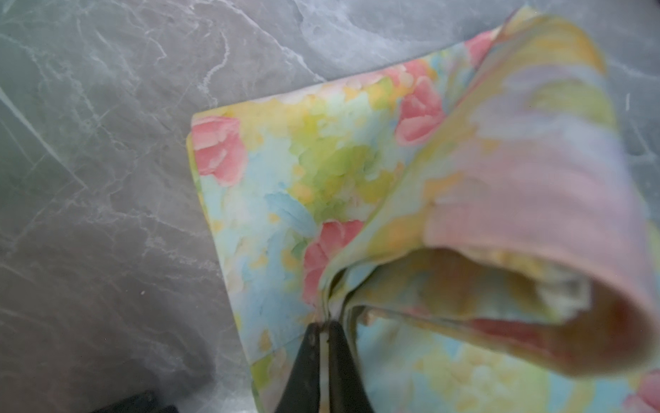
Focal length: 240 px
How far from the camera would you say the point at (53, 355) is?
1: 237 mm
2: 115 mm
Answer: 2
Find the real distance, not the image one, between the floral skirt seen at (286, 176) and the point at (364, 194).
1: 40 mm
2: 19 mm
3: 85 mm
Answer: 1
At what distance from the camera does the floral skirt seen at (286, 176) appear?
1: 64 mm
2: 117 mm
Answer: 2
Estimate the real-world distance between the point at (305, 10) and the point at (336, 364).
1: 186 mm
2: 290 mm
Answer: 1
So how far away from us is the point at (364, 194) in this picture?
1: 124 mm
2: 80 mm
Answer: 1
